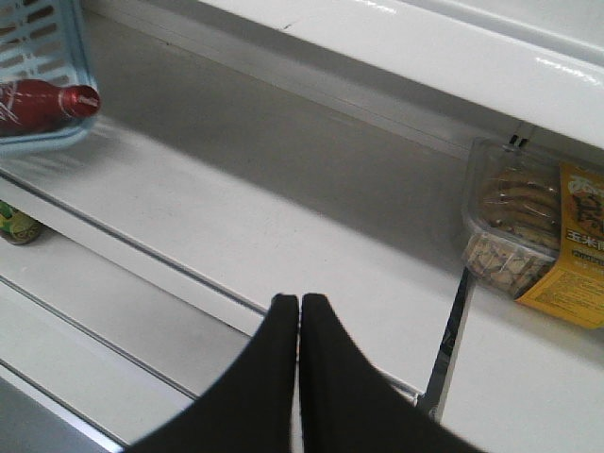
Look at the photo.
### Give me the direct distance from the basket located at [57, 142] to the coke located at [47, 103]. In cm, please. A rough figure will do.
~8 cm.

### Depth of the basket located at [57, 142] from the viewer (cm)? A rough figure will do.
~51 cm.

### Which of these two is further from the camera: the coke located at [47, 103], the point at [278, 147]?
The point at [278, 147].

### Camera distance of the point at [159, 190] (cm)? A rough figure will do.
~52 cm.

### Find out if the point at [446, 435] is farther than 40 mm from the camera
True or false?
True.

